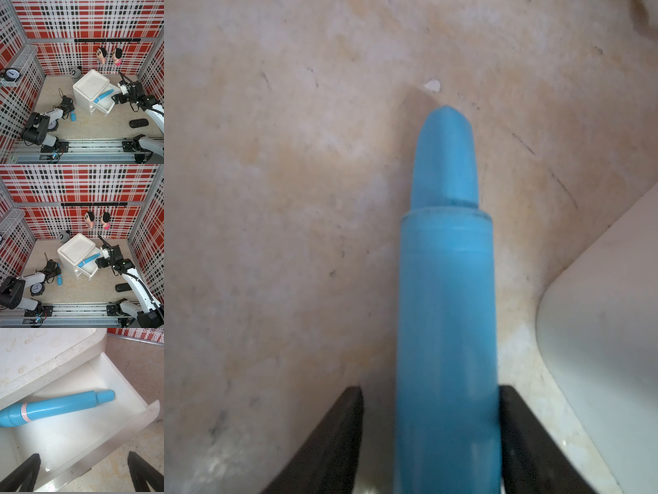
Operator: how far is the blue highlighter @ x=447, y=320 off the gripper centerline, left or right?
Robot: right: 0.6 centimeters
Operator: From the wrist camera's point of view, how high or low is the blue highlighter @ x=447, y=320 relative to the gripper's aim?
Robot: up: 3.4 centimeters
Operator: What distance is the blue highlighter @ x=447, y=320 from the camera at?
Robot: 8.0 centimeters
